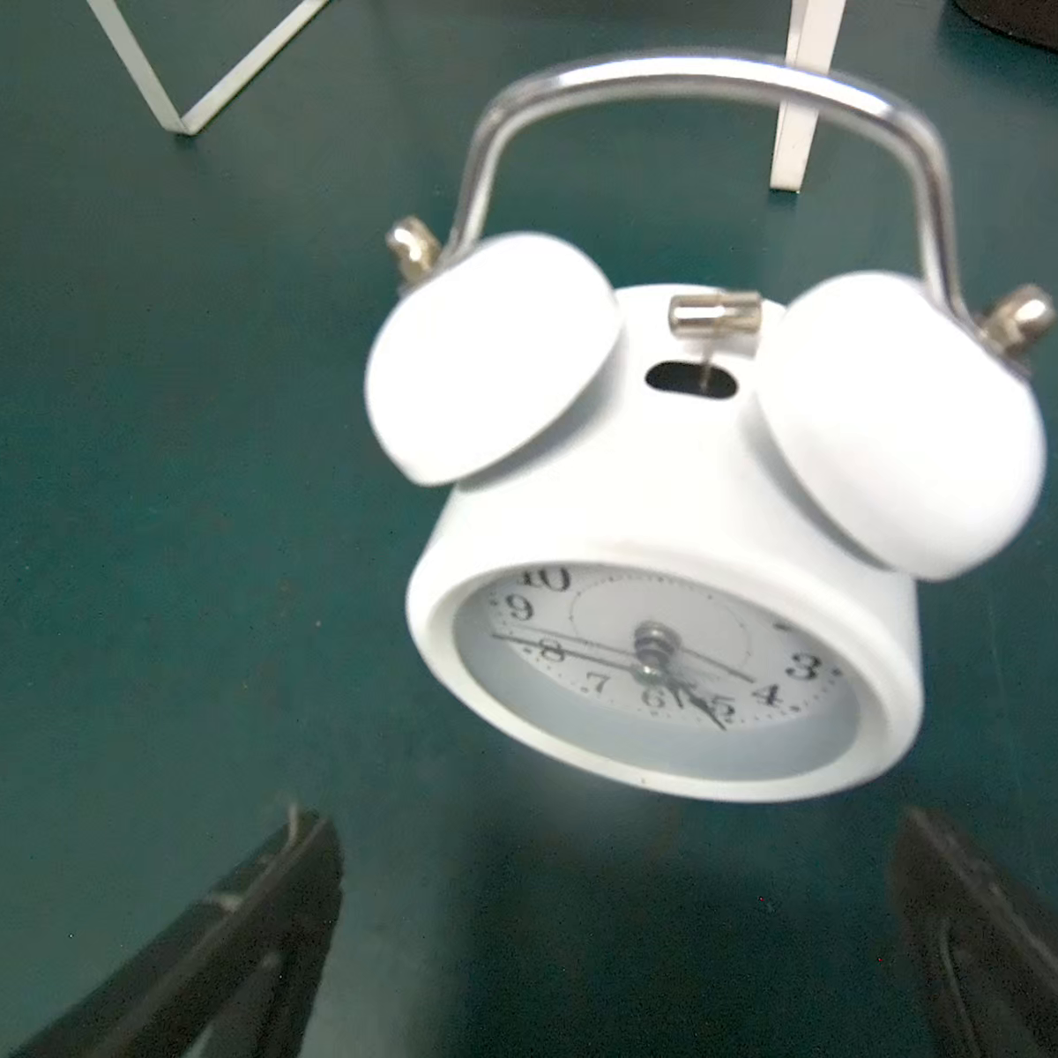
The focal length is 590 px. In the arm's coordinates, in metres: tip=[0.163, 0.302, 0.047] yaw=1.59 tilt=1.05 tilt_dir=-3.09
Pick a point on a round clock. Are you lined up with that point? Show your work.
Round clock: pixel (718, 465)
Spot straight below the gripper: (620, 876)
Offset right in the picture ~ 0.016 m
Offset up in the picture ~ 0.036 m
Picture right, in the arm's axes = (cos(yaw), sin(yaw)) = (cos(1.59), sin(1.59)) = (-0.019, 1.000)
Picture up, in the arm's axes = (-sin(yaw), cos(yaw)) = (-1.000, -0.019)
Move = offset right * picture right + offset up * picture up = 0.016 * (-0.019, 1.000) + 0.036 * (-1.000, -0.019) = (-0.036, 0.015) m
New position = tip + move = (0.163, 0.302) + (-0.036, 0.015) = (0.127, 0.317) m
Length of the move = sqrt((-0.036)**2 + 0.015**2) = 0.039 m
Lined up (within 0.02 m)? 0.039 >= 0.02, so no
